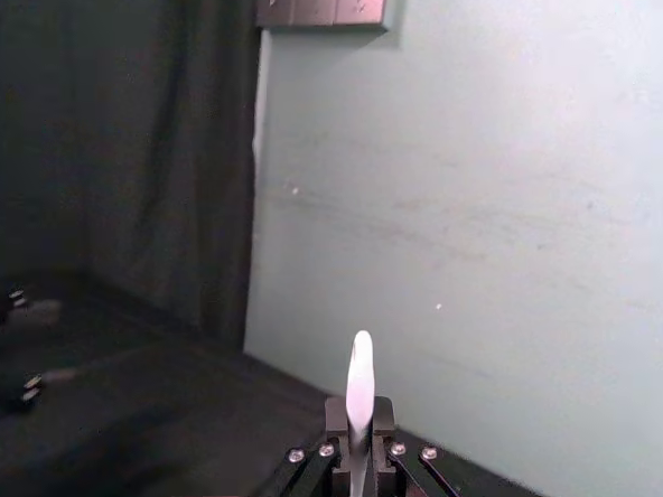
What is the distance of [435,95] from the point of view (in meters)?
0.710

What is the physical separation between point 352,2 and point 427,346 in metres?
0.596

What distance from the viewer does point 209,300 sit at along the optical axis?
94.3 cm

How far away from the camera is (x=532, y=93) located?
63.8 cm

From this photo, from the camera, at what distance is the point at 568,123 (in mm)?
620

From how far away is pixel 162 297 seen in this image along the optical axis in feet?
2.981

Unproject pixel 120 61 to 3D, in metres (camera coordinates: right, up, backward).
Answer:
(-0.360, 0.321, -0.742)

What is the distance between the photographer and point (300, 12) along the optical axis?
775 mm

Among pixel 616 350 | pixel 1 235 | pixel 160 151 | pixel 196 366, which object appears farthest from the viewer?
pixel 160 151

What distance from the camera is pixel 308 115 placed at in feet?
2.766

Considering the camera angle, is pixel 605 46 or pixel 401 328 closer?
pixel 605 46

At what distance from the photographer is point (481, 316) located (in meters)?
0.724

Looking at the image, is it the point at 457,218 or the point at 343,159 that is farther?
the point at 343,159

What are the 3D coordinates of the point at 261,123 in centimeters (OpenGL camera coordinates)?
(-14.3, 25.6, -90.1)

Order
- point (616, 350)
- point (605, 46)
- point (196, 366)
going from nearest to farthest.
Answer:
1. point (196, 366)
2. point (605, 46)
3. point (616, 350)

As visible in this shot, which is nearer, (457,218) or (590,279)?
(590,279)

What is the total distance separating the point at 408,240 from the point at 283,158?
0.307 metres

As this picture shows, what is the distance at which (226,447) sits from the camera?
16.30 inches

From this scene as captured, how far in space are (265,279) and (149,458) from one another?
1.921 feet

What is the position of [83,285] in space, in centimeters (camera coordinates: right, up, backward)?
(-42.4, -6.4, -74.6)

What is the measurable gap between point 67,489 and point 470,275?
1.957 ft

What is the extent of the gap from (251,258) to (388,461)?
83.6 cm

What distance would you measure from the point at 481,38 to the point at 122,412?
0.687 metres
